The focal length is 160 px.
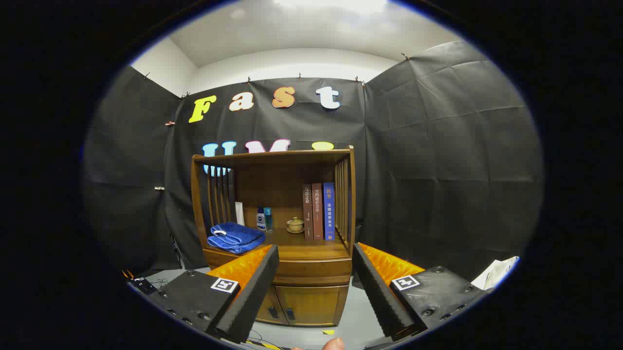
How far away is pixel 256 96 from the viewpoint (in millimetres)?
1151

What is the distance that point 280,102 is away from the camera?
45.97 inches

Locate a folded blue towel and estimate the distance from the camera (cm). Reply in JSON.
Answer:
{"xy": [235, 237], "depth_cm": 48.6}

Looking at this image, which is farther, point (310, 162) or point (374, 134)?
point (374, 134)

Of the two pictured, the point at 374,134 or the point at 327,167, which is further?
the point at 374,134

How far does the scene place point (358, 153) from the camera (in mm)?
1222

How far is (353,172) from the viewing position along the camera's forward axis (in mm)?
457

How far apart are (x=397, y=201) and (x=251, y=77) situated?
1.81 meters

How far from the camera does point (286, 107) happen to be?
1.17 meters

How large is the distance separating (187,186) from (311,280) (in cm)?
128.4

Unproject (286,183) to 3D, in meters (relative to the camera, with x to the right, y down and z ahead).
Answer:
(-0.144, 0.012, 0.789)

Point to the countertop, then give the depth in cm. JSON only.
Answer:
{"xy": [311, 250], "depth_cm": 51.5}

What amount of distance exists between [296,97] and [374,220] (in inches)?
51.63

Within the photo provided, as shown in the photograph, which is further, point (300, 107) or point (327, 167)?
point (300, 107)

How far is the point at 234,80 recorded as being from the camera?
1152 millimetres

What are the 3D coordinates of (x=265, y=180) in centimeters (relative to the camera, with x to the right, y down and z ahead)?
(-25.9, -0.7, 78.8)

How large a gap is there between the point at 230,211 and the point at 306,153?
54.4 cm

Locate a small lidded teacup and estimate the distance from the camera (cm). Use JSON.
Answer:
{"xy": [295, 224], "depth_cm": 69.6}

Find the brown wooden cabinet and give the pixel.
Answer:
(311, 302)

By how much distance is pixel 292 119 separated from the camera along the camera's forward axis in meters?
1.17

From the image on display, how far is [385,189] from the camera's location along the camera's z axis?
1.04 m
